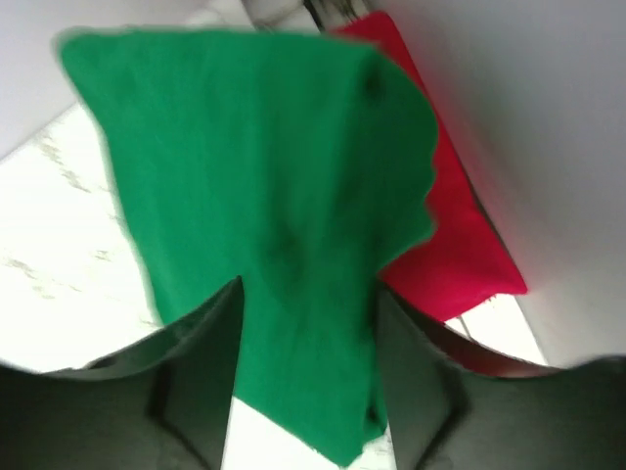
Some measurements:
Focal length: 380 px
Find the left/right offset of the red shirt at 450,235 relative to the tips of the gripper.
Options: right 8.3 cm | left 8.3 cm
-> right 8.3 cm
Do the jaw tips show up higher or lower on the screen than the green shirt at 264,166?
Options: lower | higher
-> lower
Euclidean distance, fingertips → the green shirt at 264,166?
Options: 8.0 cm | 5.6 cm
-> 5.6 cm
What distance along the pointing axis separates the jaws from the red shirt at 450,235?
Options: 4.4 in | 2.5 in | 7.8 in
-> 2.5 in
